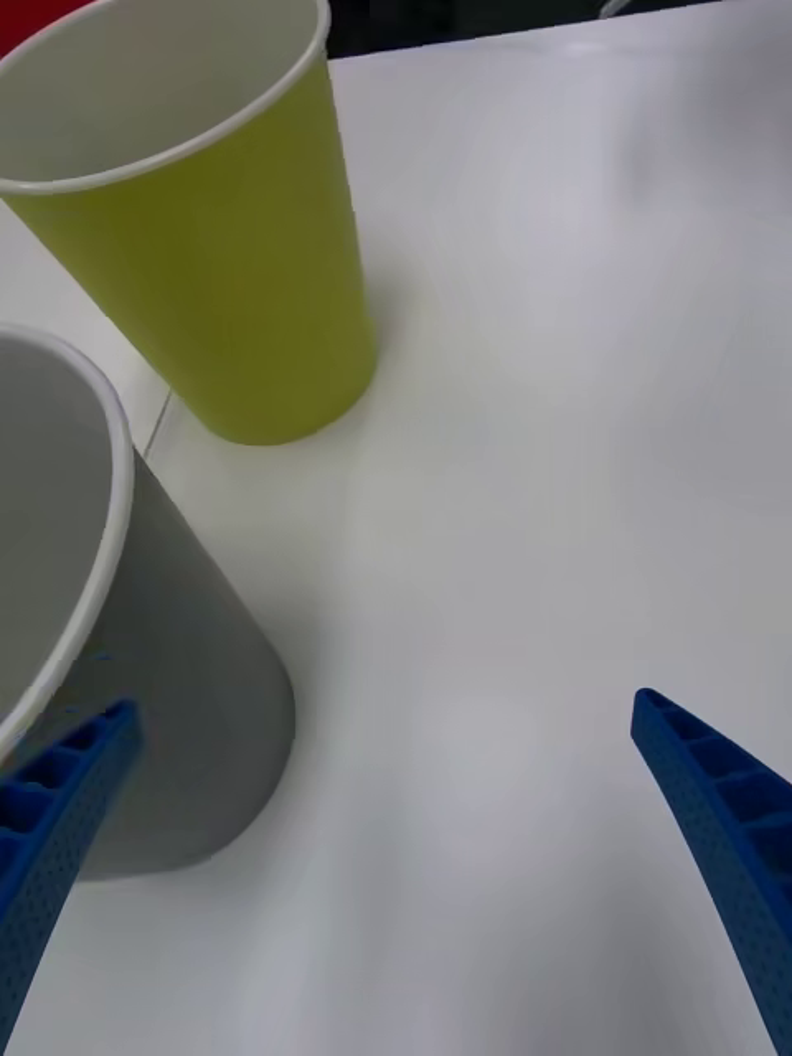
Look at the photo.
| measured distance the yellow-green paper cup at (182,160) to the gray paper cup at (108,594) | 20 cm |
